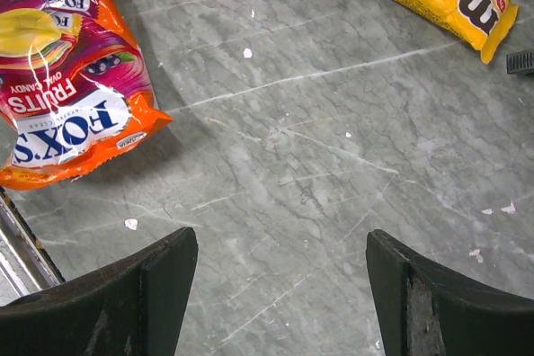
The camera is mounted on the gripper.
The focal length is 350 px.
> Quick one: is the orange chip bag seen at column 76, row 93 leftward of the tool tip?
Yes.
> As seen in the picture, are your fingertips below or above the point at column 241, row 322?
Above.
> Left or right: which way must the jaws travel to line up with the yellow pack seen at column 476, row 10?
Right.
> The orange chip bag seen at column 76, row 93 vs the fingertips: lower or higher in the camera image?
Higher.
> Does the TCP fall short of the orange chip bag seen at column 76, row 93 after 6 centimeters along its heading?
Yes.
